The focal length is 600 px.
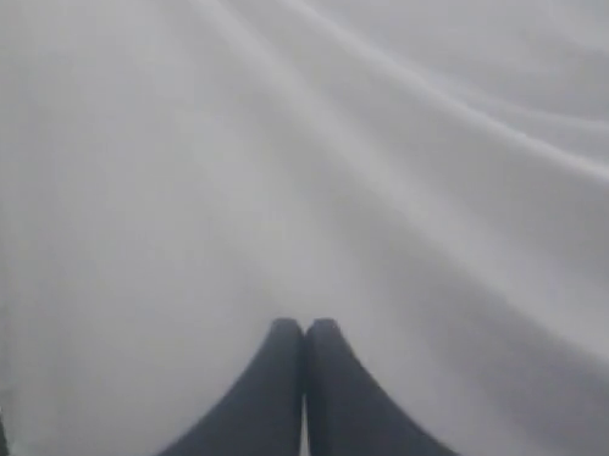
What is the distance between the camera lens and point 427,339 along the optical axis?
103.0cm

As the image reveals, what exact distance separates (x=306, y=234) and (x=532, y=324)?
0.406 meters

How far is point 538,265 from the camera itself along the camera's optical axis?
1018 mm

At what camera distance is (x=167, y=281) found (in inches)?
39.30

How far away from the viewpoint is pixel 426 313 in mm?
1030

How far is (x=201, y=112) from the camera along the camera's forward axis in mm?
978

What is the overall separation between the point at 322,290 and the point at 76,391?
429mm

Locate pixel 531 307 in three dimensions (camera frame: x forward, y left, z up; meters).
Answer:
(1.009, -0.379, -0.133)

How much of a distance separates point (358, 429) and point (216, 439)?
18 millimetres

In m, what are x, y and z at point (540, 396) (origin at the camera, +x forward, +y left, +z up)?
(1.041, -0.403, -0.289)

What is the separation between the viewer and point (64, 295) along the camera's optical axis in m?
0.981

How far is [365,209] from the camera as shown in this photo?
39.12 inches

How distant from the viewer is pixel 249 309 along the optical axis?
1.001m

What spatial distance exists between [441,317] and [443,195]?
0.209 meters

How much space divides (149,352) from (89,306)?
0.402ft

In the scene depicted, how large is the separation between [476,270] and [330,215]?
26.0 centimetres

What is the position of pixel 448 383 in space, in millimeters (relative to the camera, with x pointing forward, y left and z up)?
(1033, -245, -265)

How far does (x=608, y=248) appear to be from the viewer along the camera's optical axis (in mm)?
991
